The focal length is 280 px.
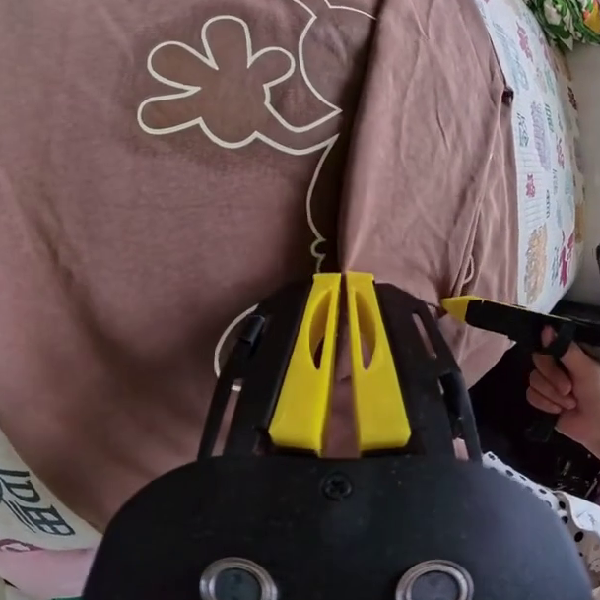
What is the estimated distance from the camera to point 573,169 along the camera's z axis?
2.491 feet

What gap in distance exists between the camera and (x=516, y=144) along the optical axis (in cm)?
41.2

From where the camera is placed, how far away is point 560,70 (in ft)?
2.076

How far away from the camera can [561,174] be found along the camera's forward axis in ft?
2.104

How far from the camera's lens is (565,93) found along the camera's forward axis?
0.667m
